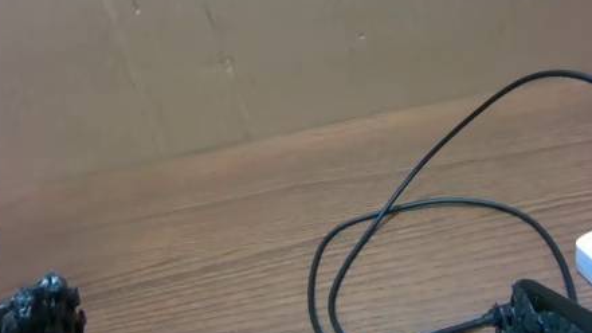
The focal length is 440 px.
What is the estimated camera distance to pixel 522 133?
475 millimetres

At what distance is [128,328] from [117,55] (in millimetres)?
404

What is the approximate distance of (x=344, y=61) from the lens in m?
0.59

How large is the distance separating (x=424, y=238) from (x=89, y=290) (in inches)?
12.93

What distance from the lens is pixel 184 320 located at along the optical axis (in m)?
0.37

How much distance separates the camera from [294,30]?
0.58 metres

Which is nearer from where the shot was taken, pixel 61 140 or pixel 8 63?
pixel 8 63

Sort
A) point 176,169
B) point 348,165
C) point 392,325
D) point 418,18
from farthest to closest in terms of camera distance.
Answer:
point 176,169 > point 418,18 > point 348,165 > point 392,325

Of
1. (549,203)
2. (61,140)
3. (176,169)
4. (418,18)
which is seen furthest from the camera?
(61,140)

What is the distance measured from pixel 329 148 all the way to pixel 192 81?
227mm

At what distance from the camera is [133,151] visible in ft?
2.28

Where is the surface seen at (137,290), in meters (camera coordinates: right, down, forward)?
(-0.151, 0.118, 0.422)

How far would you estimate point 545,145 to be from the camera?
44.3cm

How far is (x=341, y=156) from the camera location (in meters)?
0.54

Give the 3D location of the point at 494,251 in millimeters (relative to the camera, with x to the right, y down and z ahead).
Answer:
(155, 66, 342)

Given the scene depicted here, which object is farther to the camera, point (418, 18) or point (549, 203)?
point (418, 18)

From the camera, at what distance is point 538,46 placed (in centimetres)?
55.2

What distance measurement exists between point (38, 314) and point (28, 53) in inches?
27.05

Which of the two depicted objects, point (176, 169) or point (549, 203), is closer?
point (549, 203)

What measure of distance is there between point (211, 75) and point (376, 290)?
15.96 inches

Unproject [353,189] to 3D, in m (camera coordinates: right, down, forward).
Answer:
(0.062, 0.024, 0.471)

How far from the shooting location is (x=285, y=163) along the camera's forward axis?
1.862 feet

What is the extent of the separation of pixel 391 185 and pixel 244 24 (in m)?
0.30
